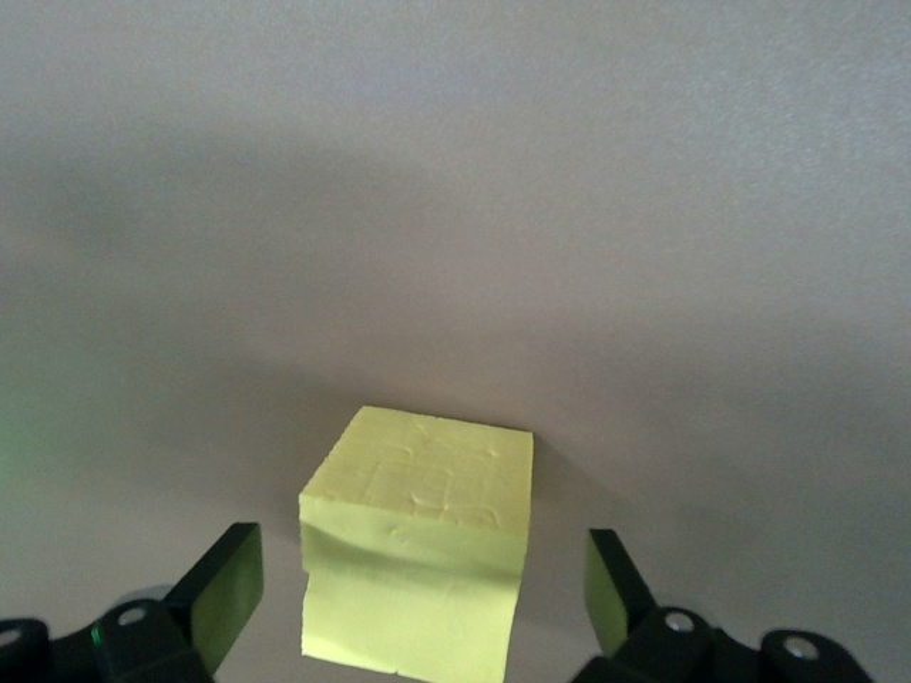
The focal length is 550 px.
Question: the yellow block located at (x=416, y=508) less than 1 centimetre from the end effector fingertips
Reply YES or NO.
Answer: NO

